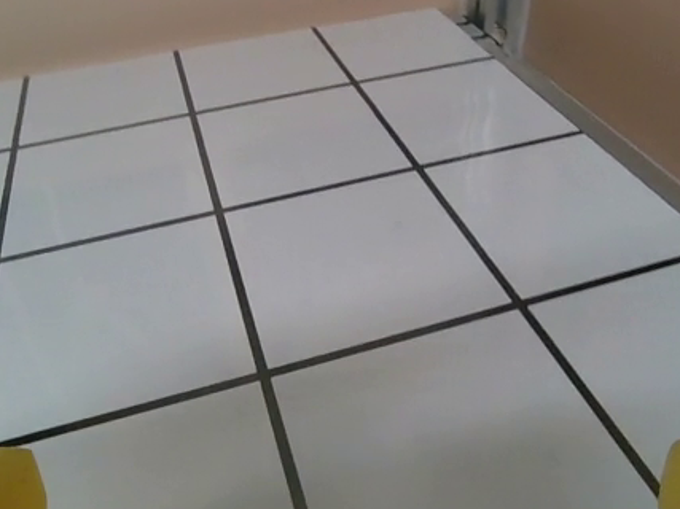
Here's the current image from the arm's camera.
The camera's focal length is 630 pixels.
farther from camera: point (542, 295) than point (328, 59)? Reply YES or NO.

NO.

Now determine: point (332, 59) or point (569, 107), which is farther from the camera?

Point (332, 59).

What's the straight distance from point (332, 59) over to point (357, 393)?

27 centimeters.

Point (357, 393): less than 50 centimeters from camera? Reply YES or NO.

YES.

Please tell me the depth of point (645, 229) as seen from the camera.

27 centimeters.

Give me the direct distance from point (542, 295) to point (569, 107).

16 centimeters.

